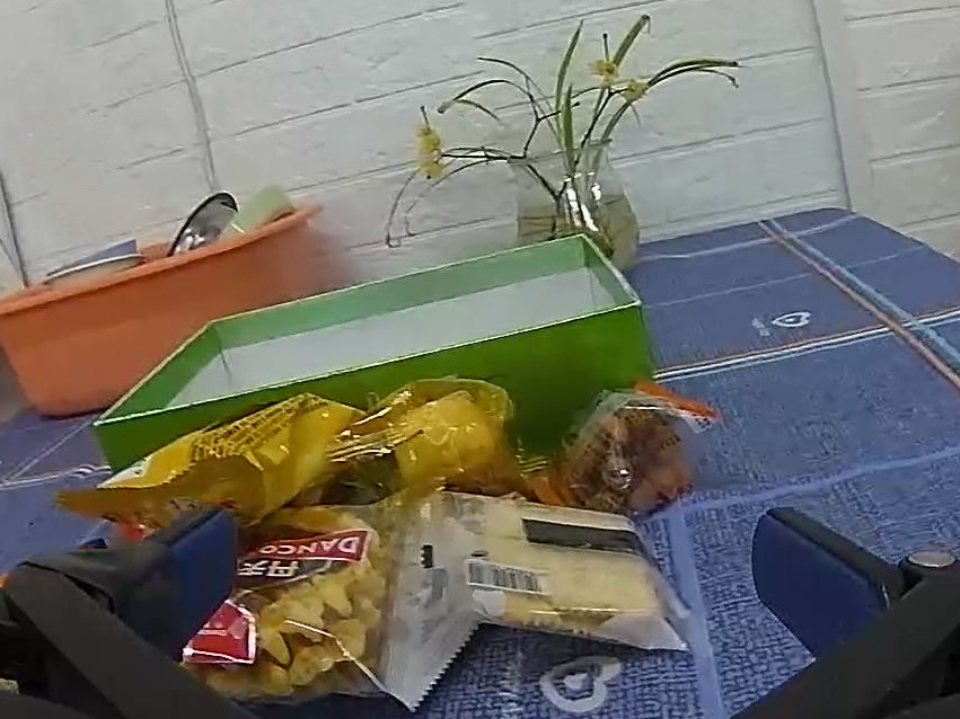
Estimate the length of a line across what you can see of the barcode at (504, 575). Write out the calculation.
Actual size ≈ 2.5 cm
Edge pixels: (465, 571), (545, 581)
Apparent size = √((545 − 465)² + (581 − 571)²) = 81 px
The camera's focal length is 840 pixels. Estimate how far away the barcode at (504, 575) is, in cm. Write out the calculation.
Depth = focal length × actual size ÷ apparent size = 840 × 2.5 ÷ 81 = 25.9 cm
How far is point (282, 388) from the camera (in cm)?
38.5
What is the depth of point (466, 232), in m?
0.893
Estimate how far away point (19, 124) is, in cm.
90.3
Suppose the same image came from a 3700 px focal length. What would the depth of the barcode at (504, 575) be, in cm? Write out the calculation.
Depth = focal length × actual size ÷ apparent size = 3700 × 2.5 ÷ 81 = 114.2 cm
